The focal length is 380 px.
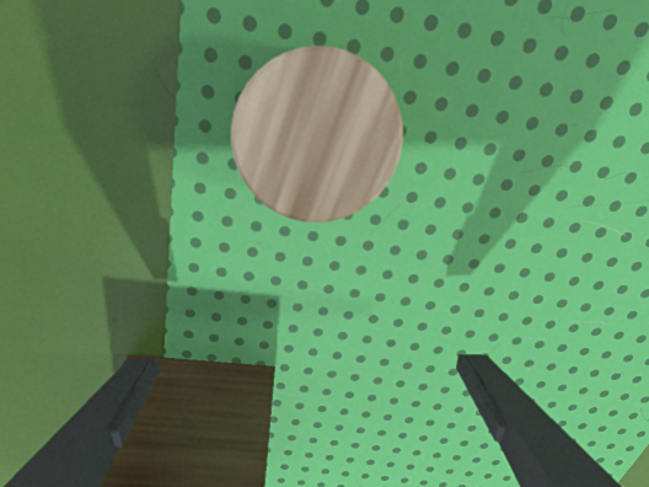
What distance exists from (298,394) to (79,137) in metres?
0.128

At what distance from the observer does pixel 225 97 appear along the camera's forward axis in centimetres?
11.6

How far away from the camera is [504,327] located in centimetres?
15.7

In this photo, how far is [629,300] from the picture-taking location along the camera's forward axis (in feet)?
0.507

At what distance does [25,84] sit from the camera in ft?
0.365

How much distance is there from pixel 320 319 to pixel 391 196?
0.055 m

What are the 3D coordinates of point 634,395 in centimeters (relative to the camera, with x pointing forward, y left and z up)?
(17.6, -13.7, -6.8)

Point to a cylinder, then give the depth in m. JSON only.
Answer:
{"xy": [316, 134], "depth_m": 0.091}

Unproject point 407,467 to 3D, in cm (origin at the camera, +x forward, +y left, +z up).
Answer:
(18.8, -4.0, -11.0)

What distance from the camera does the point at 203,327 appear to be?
0.149 metres

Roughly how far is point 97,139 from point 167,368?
0.088m

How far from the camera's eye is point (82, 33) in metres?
0.107

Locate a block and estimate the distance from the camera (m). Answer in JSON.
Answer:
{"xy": [191, 459], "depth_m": 0.116}

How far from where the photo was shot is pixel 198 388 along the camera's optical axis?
0.142 meters

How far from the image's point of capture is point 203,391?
14.0 cm
